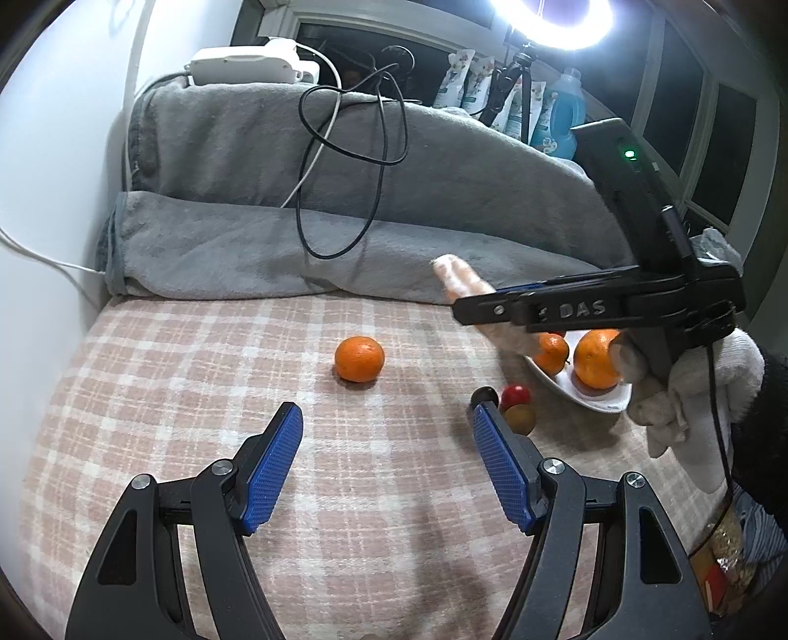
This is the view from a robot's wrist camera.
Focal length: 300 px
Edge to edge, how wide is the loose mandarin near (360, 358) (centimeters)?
It's about 3.6 cm across.
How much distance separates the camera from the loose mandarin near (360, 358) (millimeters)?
Around 209 mm.
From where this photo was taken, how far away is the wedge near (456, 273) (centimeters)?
The depth is 20.9 cm.
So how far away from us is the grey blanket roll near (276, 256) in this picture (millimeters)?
The grey blanket roll near (276, 256) sits about 262 mm away.
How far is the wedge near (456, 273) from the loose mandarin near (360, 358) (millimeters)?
It's about 90 mm.
